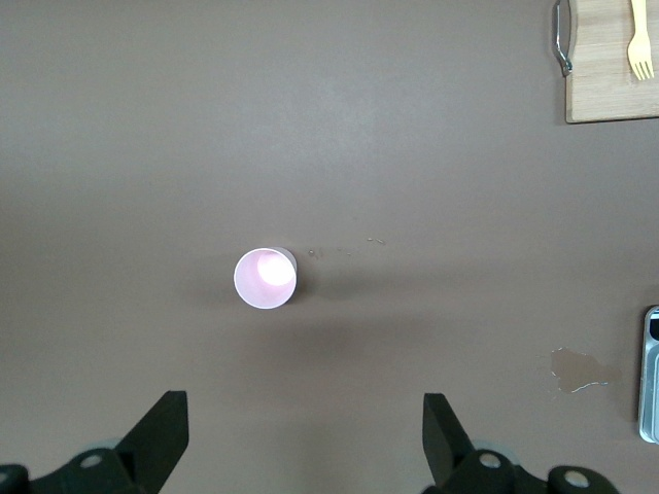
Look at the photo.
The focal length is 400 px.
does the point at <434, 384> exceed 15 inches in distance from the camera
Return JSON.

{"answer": true}

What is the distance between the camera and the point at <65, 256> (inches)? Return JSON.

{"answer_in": 22.6}

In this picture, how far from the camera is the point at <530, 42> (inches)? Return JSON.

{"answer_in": 20.0}

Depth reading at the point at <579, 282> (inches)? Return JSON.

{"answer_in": 21.9}

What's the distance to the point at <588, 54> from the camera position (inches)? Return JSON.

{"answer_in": 19.6}

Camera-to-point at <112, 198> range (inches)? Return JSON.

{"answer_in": 22.0}

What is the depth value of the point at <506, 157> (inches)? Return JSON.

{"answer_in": 20.9}

